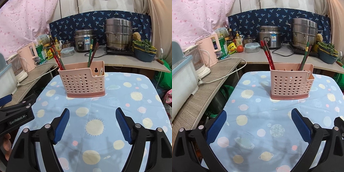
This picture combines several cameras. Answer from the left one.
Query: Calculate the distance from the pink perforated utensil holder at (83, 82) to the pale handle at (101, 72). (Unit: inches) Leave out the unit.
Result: 3.5
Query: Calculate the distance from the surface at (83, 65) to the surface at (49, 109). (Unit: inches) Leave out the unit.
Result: 10.1
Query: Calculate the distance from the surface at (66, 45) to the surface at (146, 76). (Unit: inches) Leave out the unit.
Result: 39.7
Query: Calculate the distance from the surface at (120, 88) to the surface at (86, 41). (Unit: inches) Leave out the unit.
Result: 24.7
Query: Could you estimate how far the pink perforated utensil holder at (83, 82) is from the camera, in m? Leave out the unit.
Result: 0.327
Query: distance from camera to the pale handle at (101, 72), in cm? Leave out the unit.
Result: 35.0
